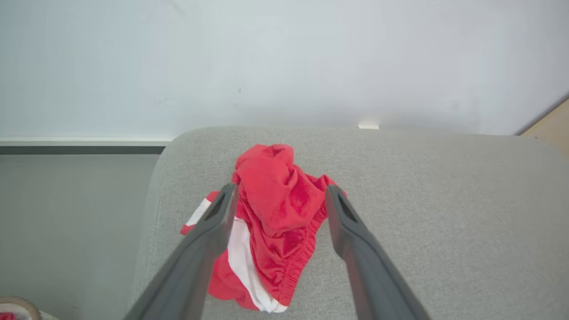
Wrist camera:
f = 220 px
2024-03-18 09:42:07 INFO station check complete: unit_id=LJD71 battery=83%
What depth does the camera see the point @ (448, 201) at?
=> 12.5 in
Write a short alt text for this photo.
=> Gripper fingers positioned over a rumpled cloth on a gray surface.
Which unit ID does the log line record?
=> The log line records unit ID LJD71.
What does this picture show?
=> A crumpled red and white piece of fabric lies on a gray surface against a pale wall, with two dark gripper fingers reaching in from the bottom.
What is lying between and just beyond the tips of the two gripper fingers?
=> It is a crumpled red cloth item with white bands and a gathered edge.
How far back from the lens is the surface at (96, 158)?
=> 26.0 in
